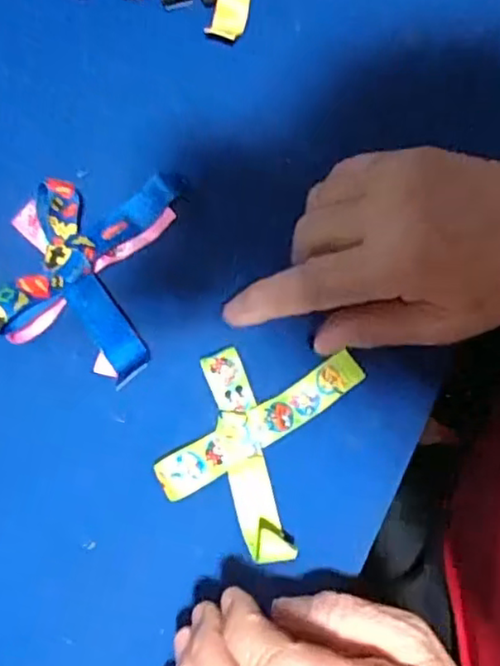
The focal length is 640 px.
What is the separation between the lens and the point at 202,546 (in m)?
0.333

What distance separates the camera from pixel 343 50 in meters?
0.573

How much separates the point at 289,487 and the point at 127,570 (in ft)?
0.302

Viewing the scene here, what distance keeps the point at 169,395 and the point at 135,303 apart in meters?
0.055

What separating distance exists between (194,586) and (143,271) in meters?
0.171

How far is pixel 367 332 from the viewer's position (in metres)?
0.319

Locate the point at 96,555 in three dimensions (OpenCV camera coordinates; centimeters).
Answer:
(-7.8, 11.4, 33.3)

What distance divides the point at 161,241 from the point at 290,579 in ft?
0.647

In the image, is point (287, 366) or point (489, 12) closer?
point (287, 366)

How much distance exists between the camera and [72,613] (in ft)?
1.073

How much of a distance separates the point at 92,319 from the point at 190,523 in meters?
0.119

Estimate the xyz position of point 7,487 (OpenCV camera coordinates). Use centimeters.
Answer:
(-12.7, 8.1, 34.4)

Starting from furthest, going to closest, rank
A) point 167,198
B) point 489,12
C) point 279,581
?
point 489,12
point 167,198
point 279,581

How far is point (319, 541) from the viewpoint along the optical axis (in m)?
0.332

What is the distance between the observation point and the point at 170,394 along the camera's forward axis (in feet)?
1.154

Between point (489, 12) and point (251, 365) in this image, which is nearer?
point (251, 365)

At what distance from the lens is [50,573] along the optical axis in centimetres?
33.2

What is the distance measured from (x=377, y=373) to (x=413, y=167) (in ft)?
0.370

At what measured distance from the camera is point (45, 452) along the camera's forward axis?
0.348 m

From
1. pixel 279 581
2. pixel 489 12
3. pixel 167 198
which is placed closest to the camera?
pixel 279 581

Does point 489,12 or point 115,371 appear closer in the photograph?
point 115,371

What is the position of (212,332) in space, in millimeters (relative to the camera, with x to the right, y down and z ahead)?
(-21, -1, 360)

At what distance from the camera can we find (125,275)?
0.365 metres
